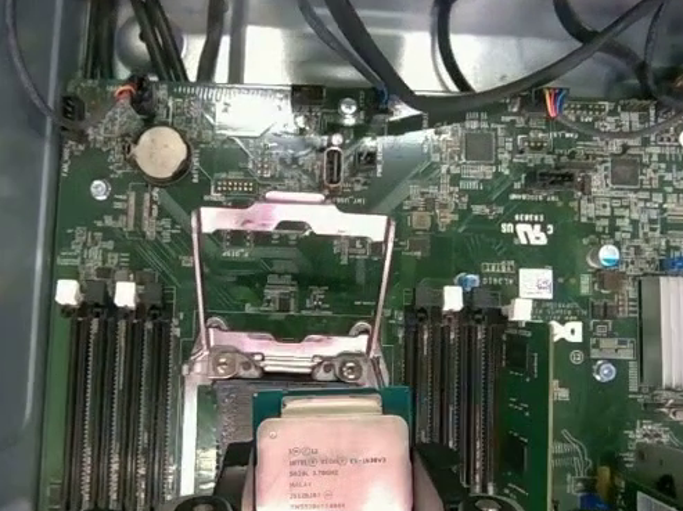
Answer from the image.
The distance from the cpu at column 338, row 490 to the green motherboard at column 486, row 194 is 124 mm.
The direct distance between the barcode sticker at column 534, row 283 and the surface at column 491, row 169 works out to 47 mm.
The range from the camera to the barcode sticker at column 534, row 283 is 216 mm.
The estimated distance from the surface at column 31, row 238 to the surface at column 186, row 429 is 89 mm.
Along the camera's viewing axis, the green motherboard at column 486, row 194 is 218 mm out.
